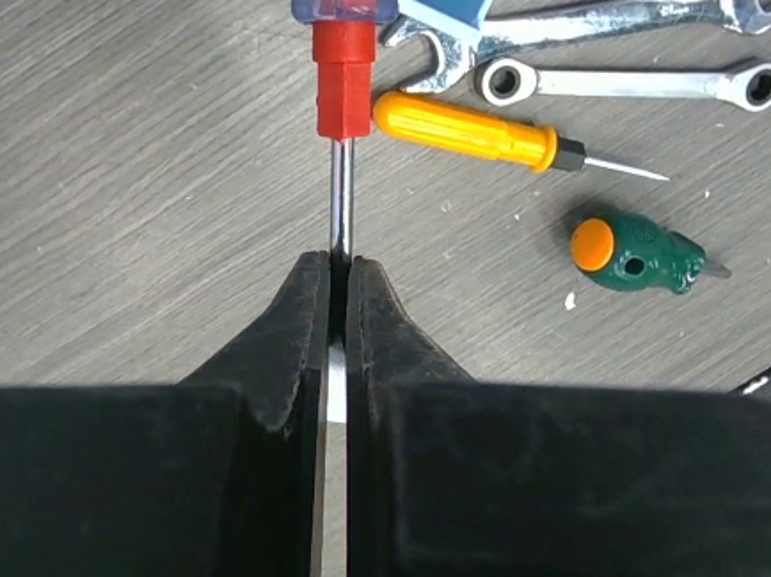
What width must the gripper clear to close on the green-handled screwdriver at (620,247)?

0.027 m

